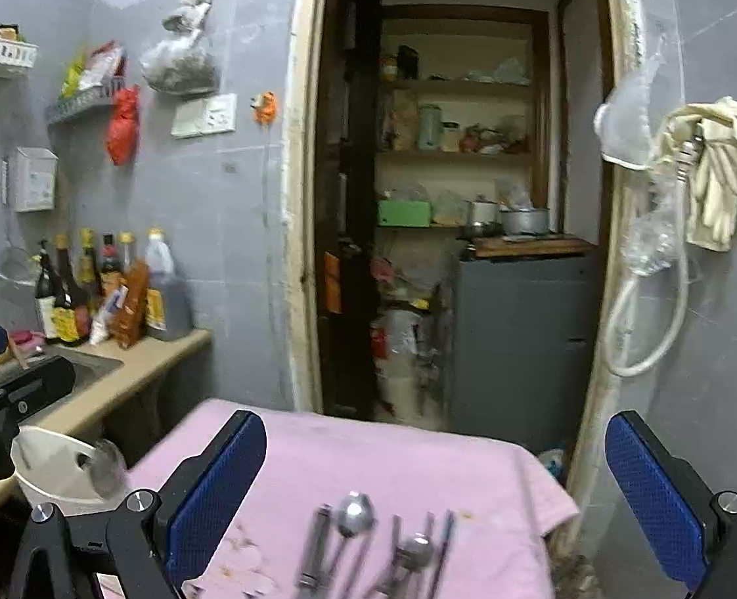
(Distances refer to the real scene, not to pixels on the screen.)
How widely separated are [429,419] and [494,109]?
1.607 meters

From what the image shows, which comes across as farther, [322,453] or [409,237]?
[409,237]

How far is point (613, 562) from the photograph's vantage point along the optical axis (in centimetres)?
77.0

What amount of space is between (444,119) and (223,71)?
1.431m

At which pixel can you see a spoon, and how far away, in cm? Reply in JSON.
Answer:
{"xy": [355, 513], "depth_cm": 36.5}

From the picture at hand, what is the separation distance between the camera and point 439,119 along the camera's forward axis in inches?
74.37

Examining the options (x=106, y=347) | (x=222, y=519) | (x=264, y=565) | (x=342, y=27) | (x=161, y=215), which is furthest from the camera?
(x=342, y=27)

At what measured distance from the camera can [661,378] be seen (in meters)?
0.704

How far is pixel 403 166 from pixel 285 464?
1.828 metres

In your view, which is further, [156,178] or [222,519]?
[156,178]

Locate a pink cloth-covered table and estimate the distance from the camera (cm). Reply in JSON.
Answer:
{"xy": [482, 487], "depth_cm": 41.4}

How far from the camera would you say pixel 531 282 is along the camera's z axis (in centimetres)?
110.9

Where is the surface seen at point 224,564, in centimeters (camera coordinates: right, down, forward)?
(-14.8, 24.9, 30.8)

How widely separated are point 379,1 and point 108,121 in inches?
46.63

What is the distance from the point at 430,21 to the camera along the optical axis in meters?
1.720

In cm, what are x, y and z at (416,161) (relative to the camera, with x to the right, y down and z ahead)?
(23.7, -72.1, 201.2)

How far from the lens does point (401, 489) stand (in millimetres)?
421

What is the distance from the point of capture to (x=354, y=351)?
1.687m

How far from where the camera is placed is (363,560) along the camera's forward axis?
0.323 m
